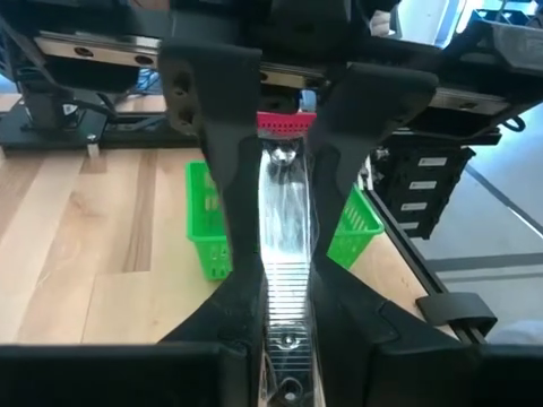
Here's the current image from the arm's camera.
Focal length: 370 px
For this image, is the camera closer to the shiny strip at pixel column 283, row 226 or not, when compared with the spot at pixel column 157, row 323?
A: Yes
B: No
A: Yes
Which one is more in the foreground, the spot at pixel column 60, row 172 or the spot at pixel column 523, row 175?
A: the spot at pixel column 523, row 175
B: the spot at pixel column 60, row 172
B: the spot at pixel column 60, row 172
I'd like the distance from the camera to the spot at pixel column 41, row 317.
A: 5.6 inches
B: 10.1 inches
B: 10.1 inches
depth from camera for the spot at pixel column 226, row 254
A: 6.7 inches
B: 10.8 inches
B: 10.8 inches
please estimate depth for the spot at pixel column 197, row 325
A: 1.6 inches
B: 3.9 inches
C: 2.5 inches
C: 2.5 inches
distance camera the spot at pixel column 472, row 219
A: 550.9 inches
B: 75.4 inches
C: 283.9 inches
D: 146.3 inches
B: 75.4 inches
